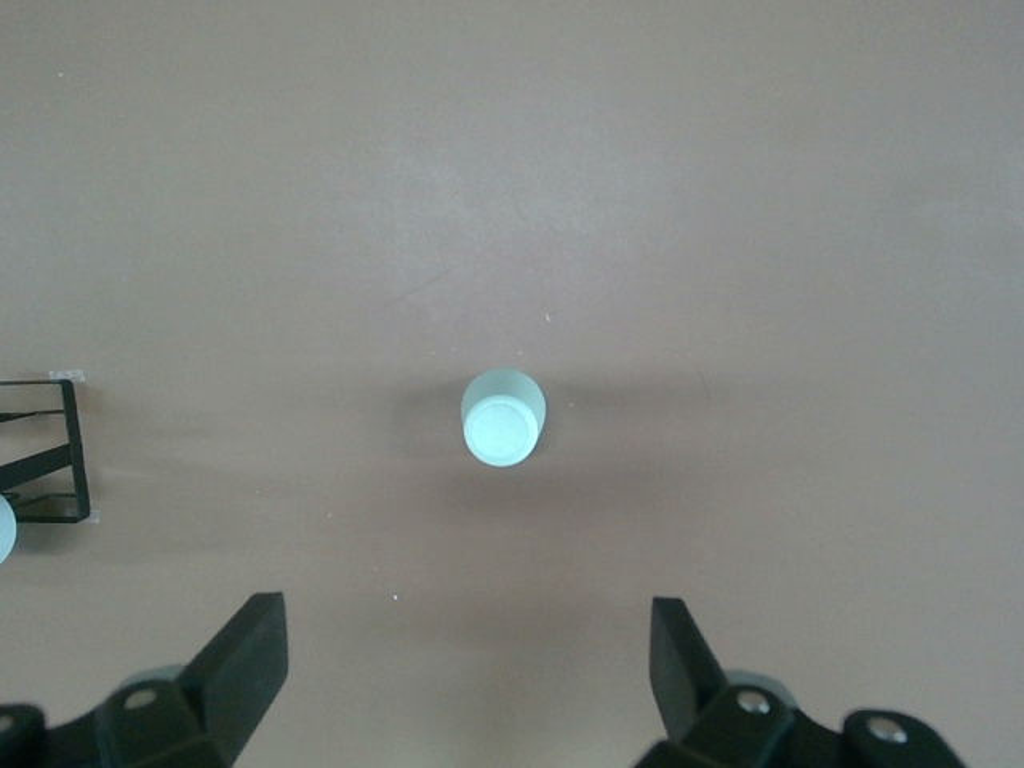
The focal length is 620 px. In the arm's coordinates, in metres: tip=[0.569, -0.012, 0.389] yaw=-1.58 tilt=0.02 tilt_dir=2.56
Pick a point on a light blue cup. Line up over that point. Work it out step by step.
Light blue cup: pixel (503, 400)
Going straight down, the gripper lands at: (502, 411)
Gap right in the image ≈ 0.001 m
Gap up in the image ≈ 0.008 m
Image right, in the arm's axes = (cos(yaw), sin(yaw)) = (cos(-1.58), sin(-1.58)) = (-0.009, -1.000)
Image up, in the arm's axes = (-sin(yaw), cos(yaw)) = (1.000, -0.009)
Move = gap right × image right + gap up × image up = 0.001 × (-0.009, -1.000) + 0.008 × (1.000, -0.009) = (0.008, -0.001) m
Goal = tip + move = (0.569, -0.012) + (0.008, -0.001) = (0.577, -0.013) m
Length of the move = √(0.008² + (-0.001)²) = 0.008 m
Lined up before moving (within 0.02 m)? 0.008 < 0.02, so yes
